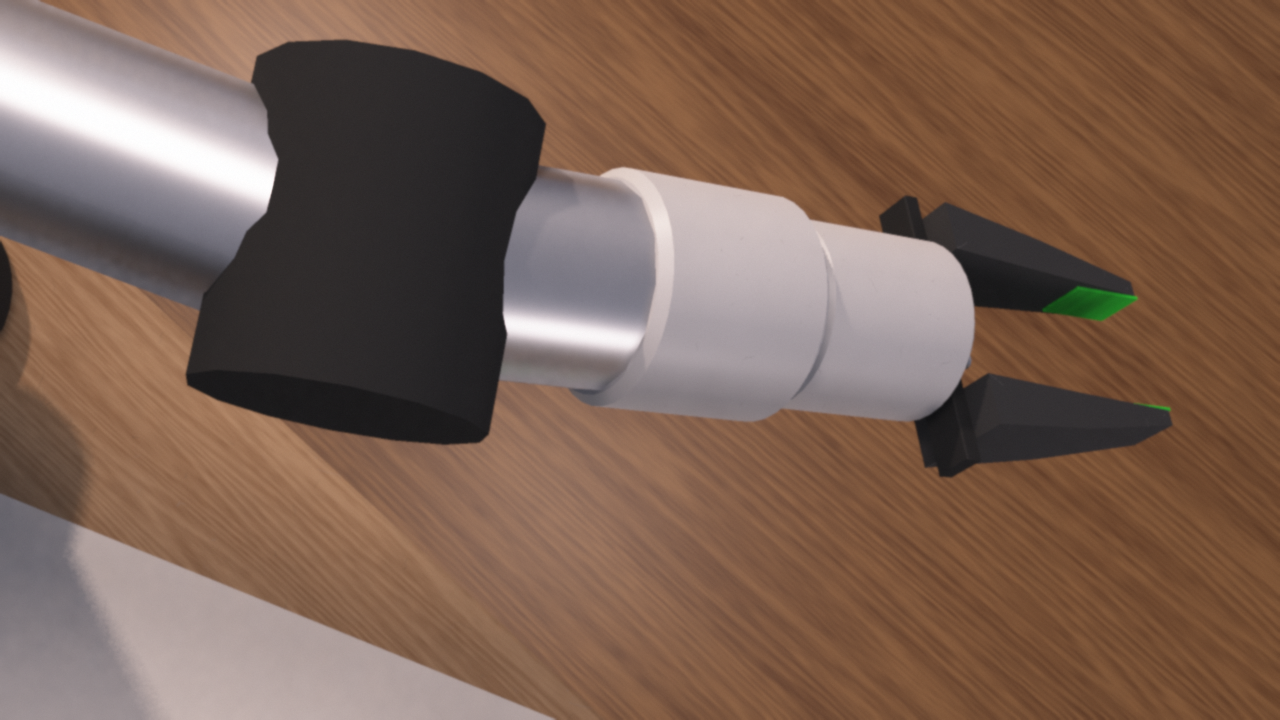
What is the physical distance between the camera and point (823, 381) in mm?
510

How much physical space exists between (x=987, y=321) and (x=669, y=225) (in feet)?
3.995

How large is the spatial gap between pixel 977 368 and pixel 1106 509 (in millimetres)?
175

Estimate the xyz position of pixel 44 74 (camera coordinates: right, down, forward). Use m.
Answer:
(-0.144, -0.069, 0.422)

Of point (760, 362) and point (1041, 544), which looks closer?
point (760, 362)

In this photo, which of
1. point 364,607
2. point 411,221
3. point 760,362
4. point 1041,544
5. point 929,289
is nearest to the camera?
point 411,221

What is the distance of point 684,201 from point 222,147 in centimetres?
12.7

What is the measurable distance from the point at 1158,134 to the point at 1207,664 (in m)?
0.506

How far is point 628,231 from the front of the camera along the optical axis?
1.529 feet

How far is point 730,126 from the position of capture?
1682 mm

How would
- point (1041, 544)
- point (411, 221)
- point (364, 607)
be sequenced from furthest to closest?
point (1041, 544), point (364, 607), point (411, 221)

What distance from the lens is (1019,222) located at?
1666mm

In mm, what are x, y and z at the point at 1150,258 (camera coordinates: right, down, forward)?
(487, -97, 1660)

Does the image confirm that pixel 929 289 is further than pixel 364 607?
No

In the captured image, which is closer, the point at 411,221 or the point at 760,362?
the point at 411,221

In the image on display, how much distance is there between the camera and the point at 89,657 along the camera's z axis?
0.830 m

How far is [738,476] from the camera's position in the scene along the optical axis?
5.282ft

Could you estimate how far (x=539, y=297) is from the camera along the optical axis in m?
0.451

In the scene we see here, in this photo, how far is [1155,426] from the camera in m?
0.585

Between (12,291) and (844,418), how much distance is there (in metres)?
0.914

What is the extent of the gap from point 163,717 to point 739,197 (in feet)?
1.533

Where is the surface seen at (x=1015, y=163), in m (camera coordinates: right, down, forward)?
(0.362, -0.189, 1.678)

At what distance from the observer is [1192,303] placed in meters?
1.652
